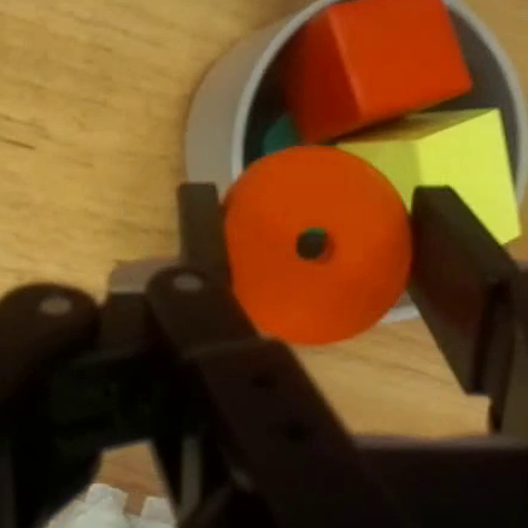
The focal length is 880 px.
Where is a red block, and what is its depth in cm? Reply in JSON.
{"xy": [398, 53], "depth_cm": 21.1}
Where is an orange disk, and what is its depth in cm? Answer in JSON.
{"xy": [308, 299], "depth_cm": 16.4}
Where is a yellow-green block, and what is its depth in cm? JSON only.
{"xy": [464, 165], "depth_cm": 22.1}
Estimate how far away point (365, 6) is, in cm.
21.1
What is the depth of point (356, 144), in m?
0.228
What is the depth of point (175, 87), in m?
0.271
